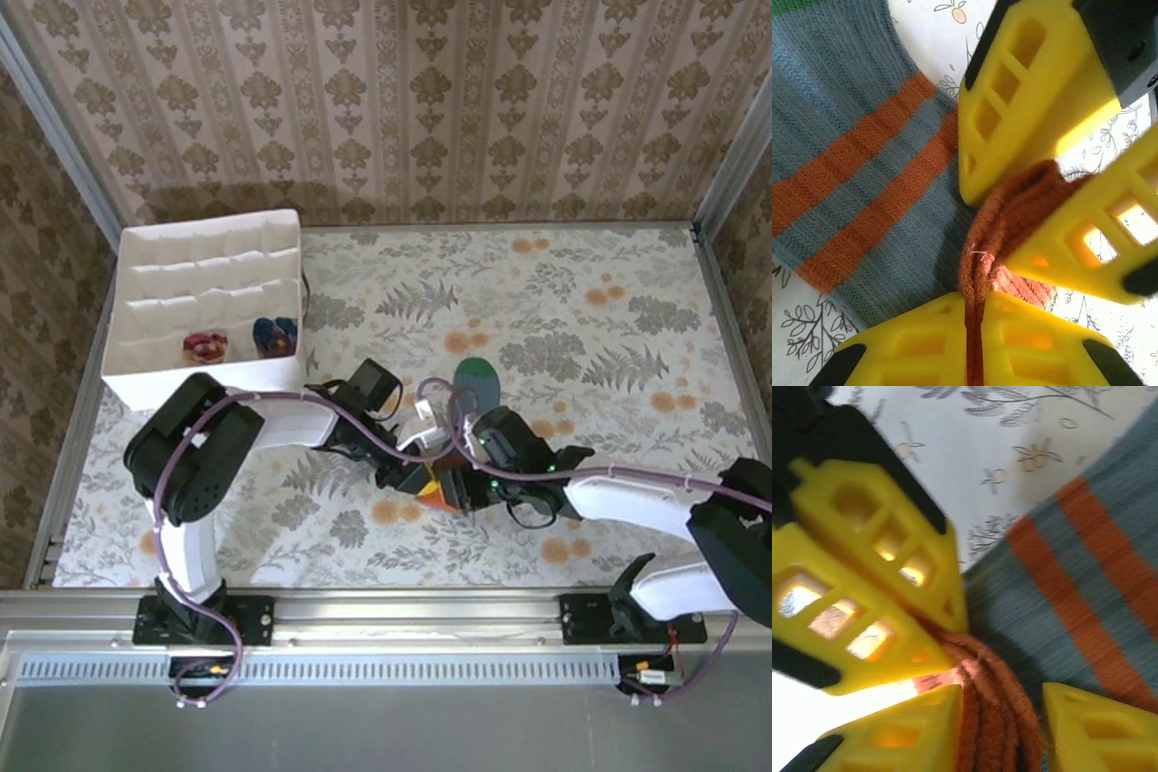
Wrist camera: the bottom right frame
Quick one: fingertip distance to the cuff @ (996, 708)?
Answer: 5 millimeters
